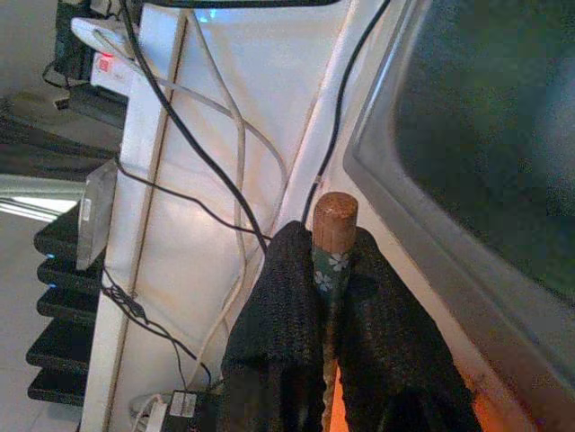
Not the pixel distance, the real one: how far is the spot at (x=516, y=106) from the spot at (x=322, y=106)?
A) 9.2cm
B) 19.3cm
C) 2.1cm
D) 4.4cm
B) 19.3cm
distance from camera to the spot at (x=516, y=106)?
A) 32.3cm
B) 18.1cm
A) 32.3cm
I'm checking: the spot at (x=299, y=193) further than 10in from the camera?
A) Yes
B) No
A) Yes
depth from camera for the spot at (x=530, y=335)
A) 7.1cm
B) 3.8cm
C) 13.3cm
C) 13.3cm
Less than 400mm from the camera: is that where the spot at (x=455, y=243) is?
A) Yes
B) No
A) Yes
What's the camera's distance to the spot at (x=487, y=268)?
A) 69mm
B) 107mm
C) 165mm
C) 165mm
